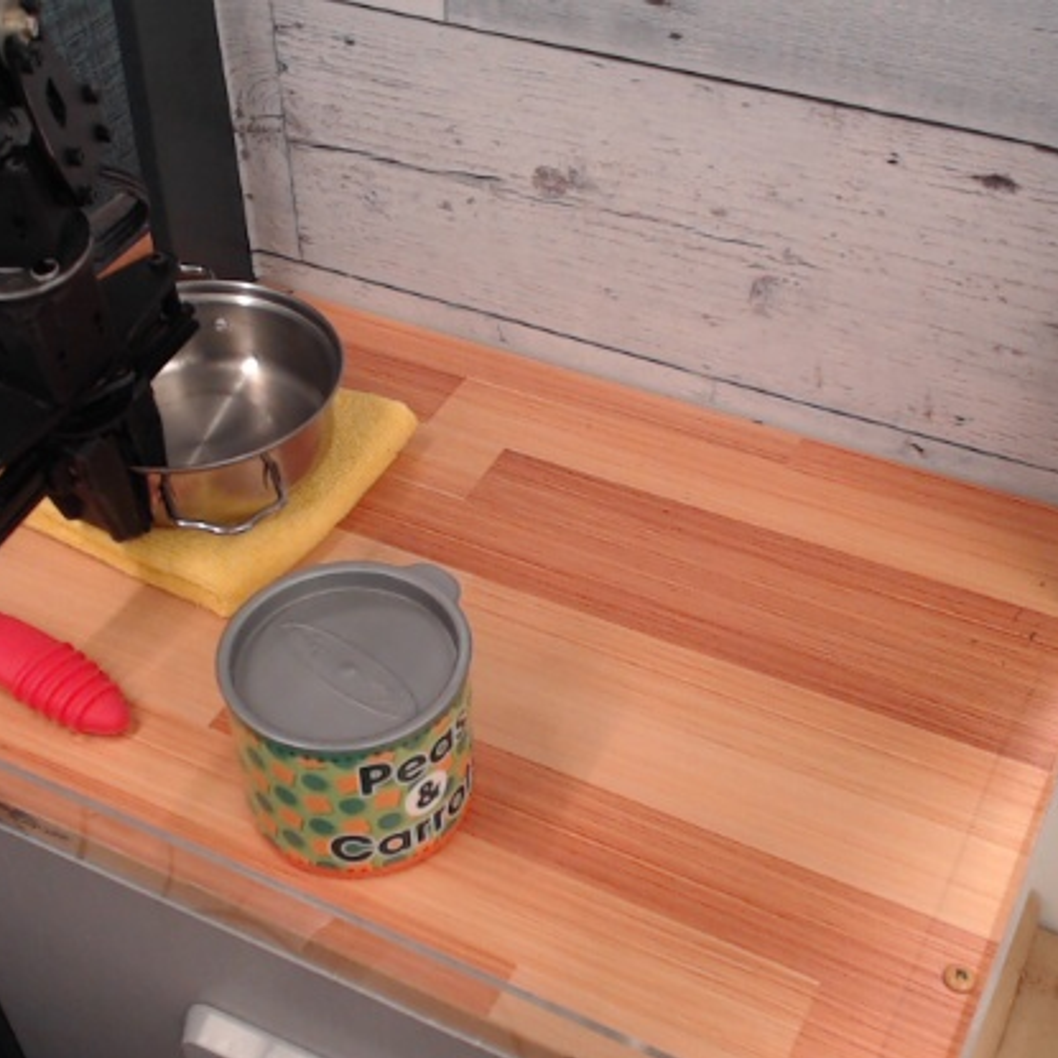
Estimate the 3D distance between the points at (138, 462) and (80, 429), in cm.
3.3
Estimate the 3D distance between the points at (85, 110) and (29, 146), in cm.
2.6
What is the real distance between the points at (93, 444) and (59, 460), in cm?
1.1
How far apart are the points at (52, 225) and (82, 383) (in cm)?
5.6
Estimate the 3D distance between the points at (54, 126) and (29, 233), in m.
0.030
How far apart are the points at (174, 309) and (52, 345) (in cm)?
6.7
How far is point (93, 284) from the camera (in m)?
0.428
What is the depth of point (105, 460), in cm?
46.1
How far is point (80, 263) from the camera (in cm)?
40.6
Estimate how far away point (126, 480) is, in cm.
49.9
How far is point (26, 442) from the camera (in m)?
0.449
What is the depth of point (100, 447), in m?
0.456
